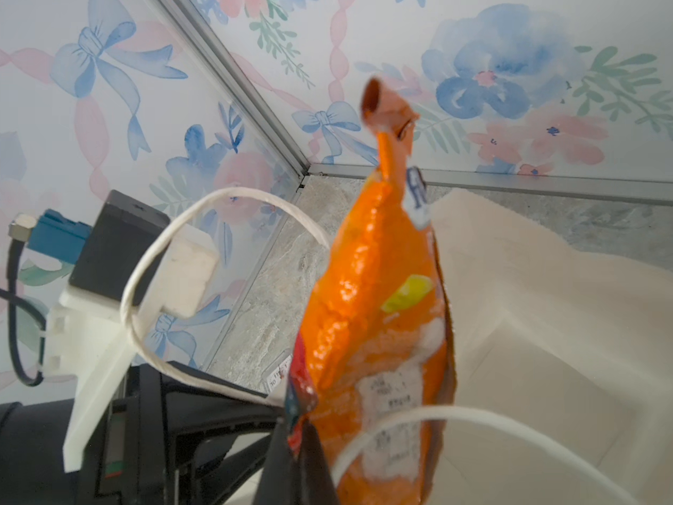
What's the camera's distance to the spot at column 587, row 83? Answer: about 0.381 meters
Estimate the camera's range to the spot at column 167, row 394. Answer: about 0.160 meters
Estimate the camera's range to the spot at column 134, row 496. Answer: about 0.119 meters
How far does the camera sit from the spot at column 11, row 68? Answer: about 0.377 meters
